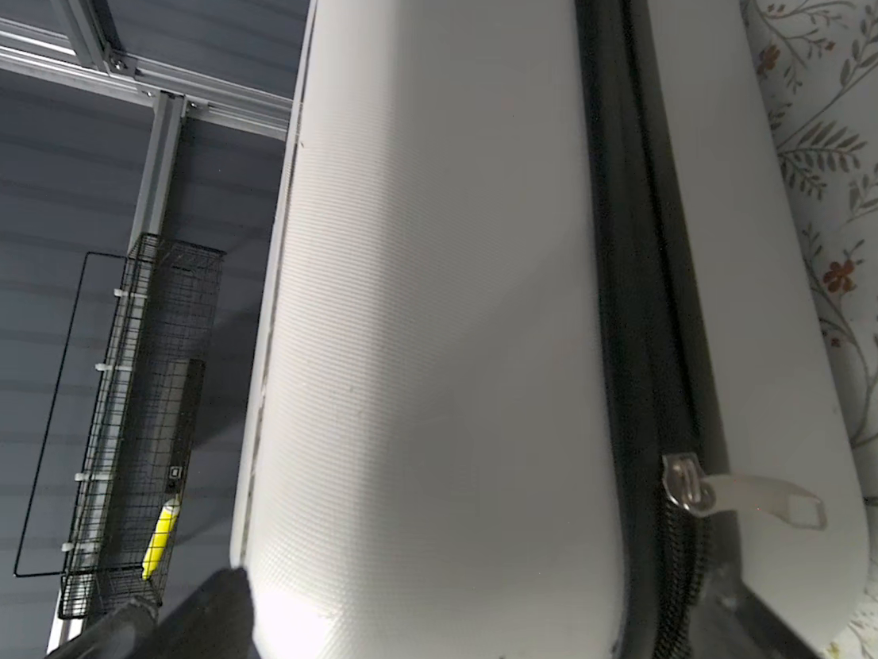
In the photo, is the luggage at pixel (x=540, y=341) further right or further left than the metal zipper slider at pixel (x=704, y=494)? left
Down or up in the image: which way moves the gripper away from the luggage at pixel (x=540, y=341)? down
Is the gripper's fingertip position short of the luggage at pixel (x=540, y=341) after moving 13 centimetres forward? Yes or no? No
Which way in the image, up or down, should the robot move the luggage at pixel (x=540, y=341) to put it at the metal zipper slider at pixel (x=704, y=494)? down
